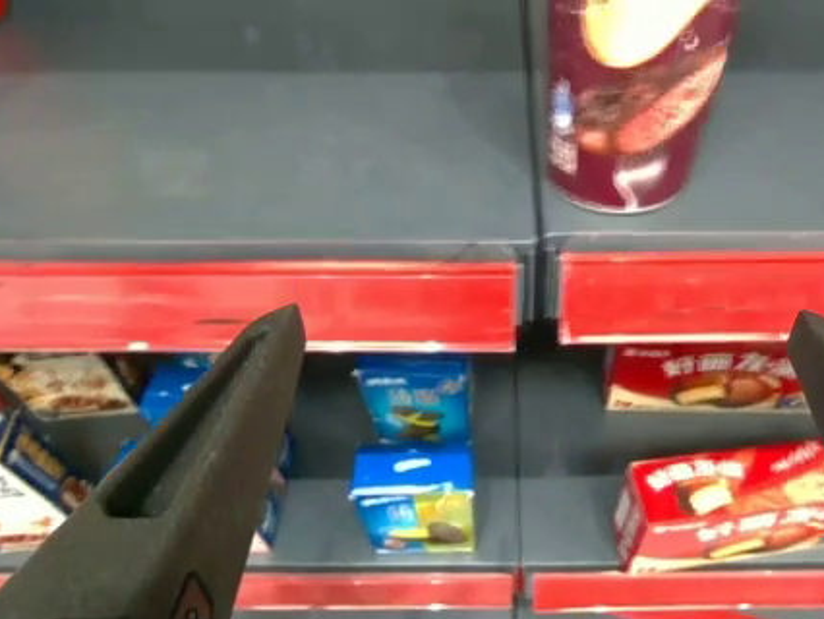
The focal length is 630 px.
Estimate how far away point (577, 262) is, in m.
0.256
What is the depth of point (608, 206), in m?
0.262
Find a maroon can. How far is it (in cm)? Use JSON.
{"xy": [635, 99], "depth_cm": 22.8}
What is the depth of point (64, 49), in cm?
36.8
